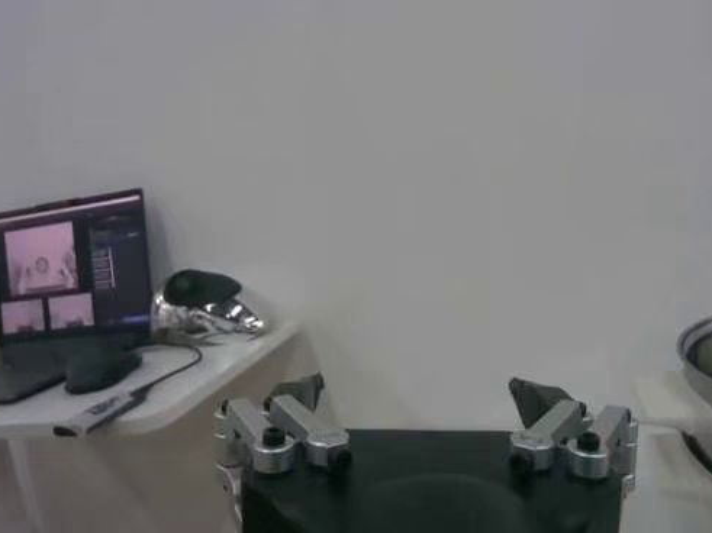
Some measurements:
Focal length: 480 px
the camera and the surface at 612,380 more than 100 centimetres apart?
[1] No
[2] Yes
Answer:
1
